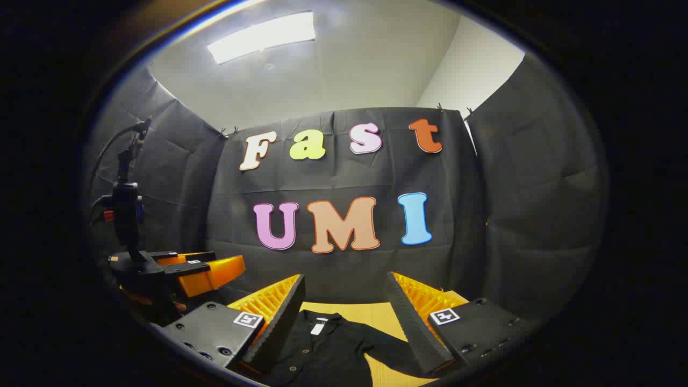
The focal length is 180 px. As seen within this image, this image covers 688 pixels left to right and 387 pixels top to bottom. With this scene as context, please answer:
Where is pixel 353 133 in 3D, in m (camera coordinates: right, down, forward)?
(0.089, -0.555, 1.018)

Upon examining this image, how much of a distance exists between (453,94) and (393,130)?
0.974 m

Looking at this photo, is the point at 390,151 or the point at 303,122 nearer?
the point at 390,151

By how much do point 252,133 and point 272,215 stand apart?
30.00 inches

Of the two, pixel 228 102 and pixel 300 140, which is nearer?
pixel 300 140

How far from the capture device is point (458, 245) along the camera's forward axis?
0.792 m

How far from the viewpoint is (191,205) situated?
805 millimetres

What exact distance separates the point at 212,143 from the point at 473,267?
1.961m

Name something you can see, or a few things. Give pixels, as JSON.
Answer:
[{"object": "garment", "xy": [322, 349]}]

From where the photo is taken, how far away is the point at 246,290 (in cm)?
88.4

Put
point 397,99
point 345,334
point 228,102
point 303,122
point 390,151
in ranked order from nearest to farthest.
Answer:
point 345,334 < point 390,151 < point 303,122 < point 228,102 < point 397,99

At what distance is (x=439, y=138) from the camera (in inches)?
36.27

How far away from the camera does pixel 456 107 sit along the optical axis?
1041mm

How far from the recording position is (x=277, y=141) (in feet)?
3.493

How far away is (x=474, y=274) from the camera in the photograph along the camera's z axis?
74.7cm

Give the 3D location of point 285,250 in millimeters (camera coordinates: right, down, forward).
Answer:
(-300, 249, 920)

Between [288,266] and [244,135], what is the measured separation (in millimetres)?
1116

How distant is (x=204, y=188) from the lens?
3.056ft
